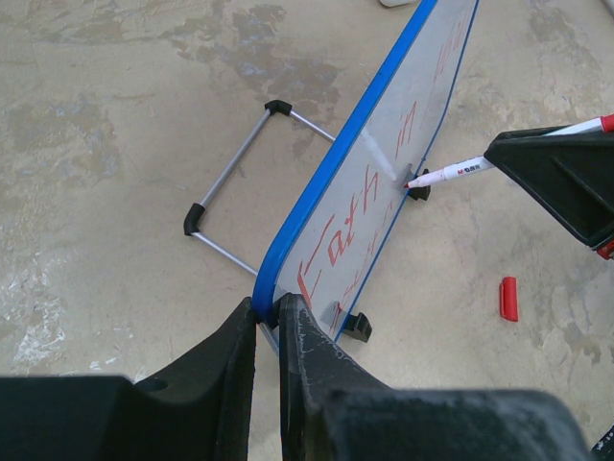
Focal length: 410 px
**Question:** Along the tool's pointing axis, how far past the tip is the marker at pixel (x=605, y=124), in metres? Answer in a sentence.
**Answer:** Looking down the gripper's axis, the fingertips are behind the marker at pixel (x=605, y=124) by 0.11 metres.

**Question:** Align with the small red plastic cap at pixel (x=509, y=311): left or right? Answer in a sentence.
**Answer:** Relative to the end effector, the small red plastic cap at pixel (x=509, y=311) falls on the right.

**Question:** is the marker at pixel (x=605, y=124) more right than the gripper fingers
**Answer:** Yes

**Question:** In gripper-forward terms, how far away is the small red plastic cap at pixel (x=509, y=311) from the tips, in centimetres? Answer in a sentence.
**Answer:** Along the gripper's pointing direction, the small red plastic cap at pixel (x=509, y=311) lies ahead of the fingertips by 12 centimetres.

